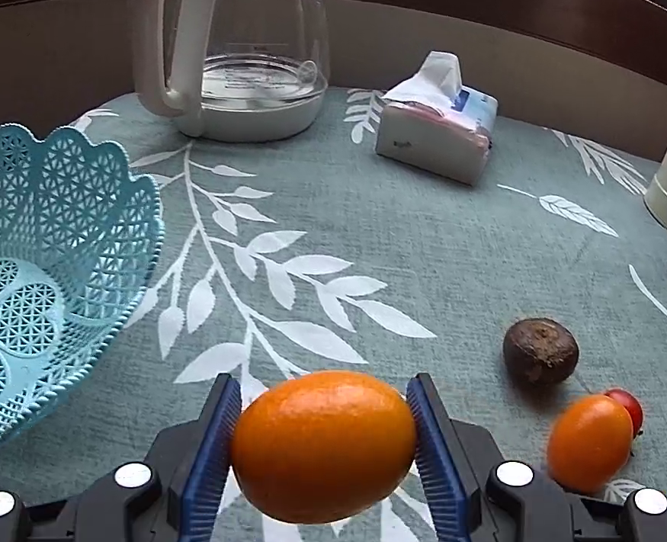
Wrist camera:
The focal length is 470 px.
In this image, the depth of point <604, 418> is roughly 16.3 cm.
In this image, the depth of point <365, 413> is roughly 9.7 cm.
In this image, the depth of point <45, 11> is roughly 50.6 cm.
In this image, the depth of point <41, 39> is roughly 52.9 cm.
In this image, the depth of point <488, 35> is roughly 53.9 cm.
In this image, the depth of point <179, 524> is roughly 6.6 cm.
